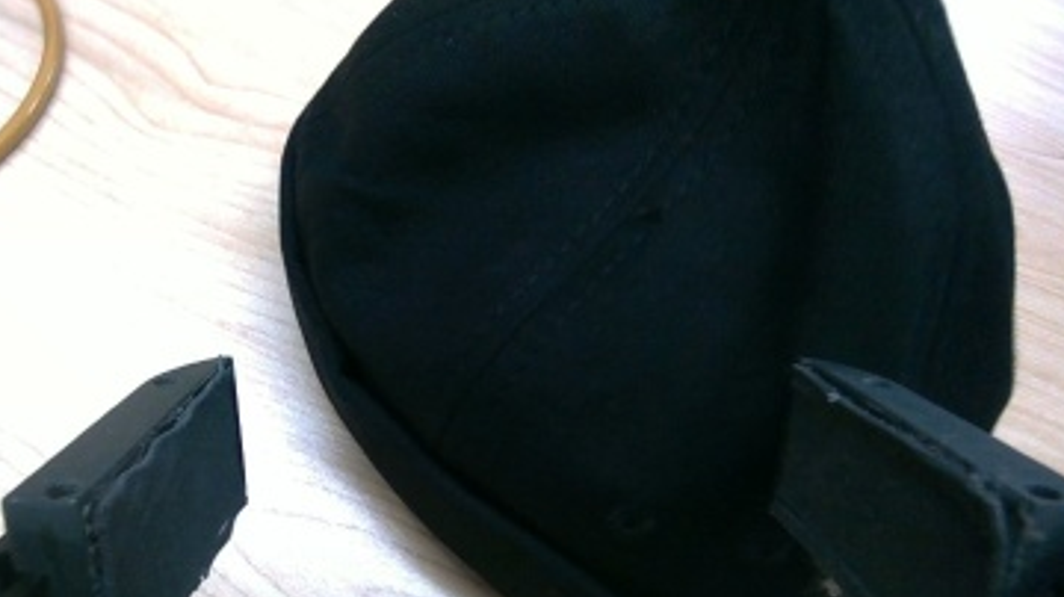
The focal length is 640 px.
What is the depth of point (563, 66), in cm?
11.4
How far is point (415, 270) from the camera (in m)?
0.131
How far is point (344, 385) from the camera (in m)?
0.143
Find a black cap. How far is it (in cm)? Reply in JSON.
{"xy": [639, 193], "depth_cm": 11.4}
